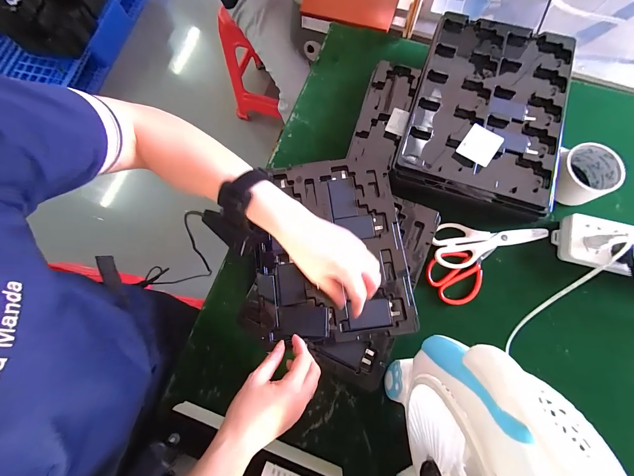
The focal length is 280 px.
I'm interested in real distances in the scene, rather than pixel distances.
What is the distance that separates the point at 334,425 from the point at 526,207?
1.421 feet

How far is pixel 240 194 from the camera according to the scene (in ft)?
0.988

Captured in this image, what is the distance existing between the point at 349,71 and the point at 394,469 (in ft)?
2.228

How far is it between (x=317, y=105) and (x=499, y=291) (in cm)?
46.2

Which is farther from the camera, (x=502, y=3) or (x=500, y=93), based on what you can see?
(x=502, y=3)

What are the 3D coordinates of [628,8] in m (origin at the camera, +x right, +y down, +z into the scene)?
(0.865, -0.637, 0.789)

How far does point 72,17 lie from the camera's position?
1.422 metres

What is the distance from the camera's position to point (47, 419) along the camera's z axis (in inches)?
6.93

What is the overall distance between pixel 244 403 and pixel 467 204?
44.0cm

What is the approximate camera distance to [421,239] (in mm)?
431

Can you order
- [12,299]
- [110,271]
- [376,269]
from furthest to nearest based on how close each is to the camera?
1. [110,271]
2. [376,269]
3. [12,299]

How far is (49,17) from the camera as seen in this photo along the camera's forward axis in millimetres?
1412

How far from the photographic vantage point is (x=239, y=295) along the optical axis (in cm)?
47.1

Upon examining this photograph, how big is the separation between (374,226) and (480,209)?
0.624 feet

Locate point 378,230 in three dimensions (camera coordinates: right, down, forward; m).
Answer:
(0.094, -0.012, 0.434)

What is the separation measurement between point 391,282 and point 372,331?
0.244 feet

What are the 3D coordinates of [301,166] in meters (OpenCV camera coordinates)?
(-0.025, -0.115, 0.457)

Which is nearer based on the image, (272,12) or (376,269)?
(376,269)

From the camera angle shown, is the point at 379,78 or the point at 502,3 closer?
the point at 379,78

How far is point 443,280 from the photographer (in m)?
0.462

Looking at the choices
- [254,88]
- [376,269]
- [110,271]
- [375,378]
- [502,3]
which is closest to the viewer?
[376,269]

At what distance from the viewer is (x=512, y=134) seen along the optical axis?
1.507 ft

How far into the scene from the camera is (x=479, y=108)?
46.6 centimetres
